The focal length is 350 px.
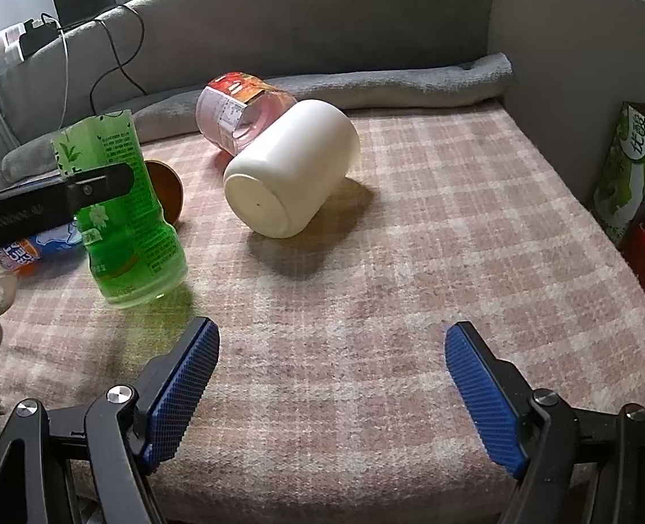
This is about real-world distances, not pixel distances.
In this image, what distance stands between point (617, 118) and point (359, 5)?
482 millimetres

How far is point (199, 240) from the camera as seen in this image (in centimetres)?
28.1

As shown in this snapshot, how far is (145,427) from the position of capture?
68mm

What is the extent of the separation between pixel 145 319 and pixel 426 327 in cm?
18.9

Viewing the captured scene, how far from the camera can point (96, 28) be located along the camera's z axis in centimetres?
33.6

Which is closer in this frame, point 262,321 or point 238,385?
point 238,385

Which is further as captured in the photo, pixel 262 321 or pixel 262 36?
pixel 262 36

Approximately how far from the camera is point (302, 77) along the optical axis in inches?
15.12

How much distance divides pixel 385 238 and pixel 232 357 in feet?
0.436

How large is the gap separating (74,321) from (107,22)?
40.0cm

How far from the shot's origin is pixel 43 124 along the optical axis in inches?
17.38

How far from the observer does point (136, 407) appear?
72 mm

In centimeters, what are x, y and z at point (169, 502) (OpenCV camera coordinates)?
(-8.3, 13.3, 14.6)

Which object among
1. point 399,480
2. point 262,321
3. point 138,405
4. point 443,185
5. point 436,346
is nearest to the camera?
point 138,405

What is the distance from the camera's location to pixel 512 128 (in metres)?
0.325

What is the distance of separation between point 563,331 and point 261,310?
7.51 inches

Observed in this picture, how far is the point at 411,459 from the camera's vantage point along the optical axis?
0.489 feet

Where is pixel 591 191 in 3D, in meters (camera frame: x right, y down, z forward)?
(0.533, -0.127, 0.536)

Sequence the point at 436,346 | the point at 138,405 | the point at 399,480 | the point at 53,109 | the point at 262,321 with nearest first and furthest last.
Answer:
the point at 138,405 < the point at 399,480 < the point at 436,346 < the point at 262,321 < the point at 53,109

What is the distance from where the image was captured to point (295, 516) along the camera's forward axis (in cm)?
14.1

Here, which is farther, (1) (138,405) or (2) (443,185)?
(2) (443,185)

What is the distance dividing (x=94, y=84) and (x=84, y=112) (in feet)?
0.195

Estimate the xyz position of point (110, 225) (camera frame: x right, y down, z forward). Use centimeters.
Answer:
(-12.2, -1.8, 17.6)
